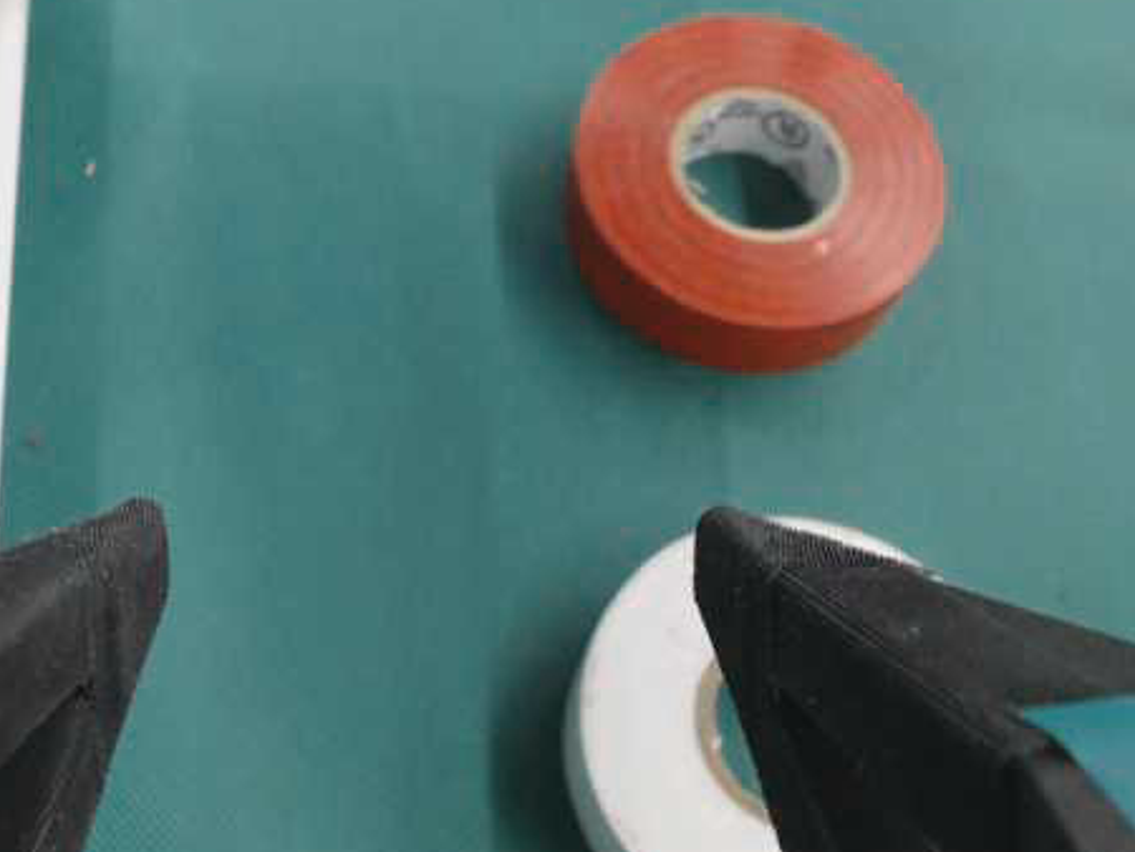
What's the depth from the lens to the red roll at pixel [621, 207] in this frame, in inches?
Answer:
Its depth is about 12.2 in.
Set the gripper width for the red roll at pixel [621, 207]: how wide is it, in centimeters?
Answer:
Just about 7.4 cm.
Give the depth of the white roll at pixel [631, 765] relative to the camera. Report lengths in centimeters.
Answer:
I'd say 26.4 cm.
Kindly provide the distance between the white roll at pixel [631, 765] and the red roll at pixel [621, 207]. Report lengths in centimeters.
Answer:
Best guess: 11.0 cm.
